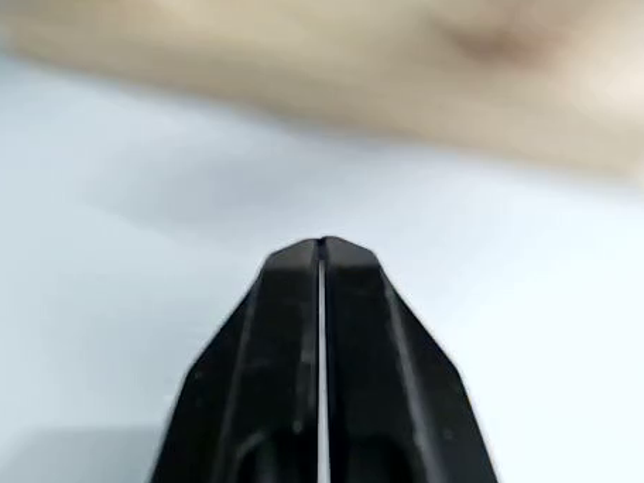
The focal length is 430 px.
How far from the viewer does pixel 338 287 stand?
0.237 ft

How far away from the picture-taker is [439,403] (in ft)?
0.20

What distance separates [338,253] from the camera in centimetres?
8.2

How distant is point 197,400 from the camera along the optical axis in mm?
60
